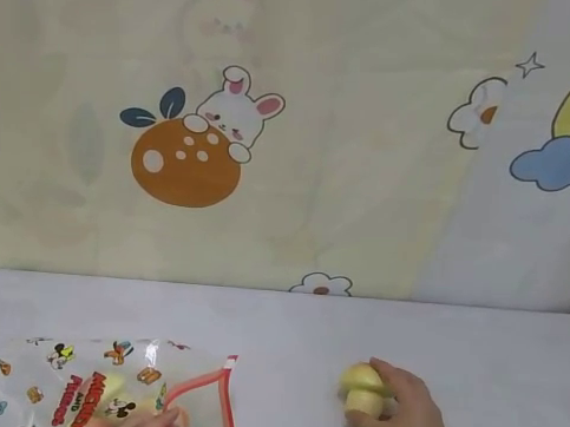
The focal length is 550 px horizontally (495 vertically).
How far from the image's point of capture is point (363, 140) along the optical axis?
25.83 inches

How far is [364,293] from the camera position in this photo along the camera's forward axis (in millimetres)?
826

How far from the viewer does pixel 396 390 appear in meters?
0.583

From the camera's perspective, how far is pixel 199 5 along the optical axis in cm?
55.3

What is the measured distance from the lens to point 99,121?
2.036 ft

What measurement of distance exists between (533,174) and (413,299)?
254 millimetres

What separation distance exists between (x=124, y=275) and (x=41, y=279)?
0.384 ft

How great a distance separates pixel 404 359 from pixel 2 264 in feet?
1.901

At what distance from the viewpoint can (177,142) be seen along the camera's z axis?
2.108ft

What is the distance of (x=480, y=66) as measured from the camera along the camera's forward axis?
61.8cm

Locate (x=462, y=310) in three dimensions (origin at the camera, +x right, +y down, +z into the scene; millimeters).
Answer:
(259, 161, 846)

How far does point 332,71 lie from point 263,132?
9.9 cm

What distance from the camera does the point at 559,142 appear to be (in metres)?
0.676

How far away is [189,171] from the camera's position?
2.192 ft

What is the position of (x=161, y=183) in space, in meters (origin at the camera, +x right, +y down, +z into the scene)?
(-0.154, -0.042, 0.680)

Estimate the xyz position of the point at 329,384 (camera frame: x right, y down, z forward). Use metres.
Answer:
(0.055, 0.231, 0.662)

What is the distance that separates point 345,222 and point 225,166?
0.591 ft
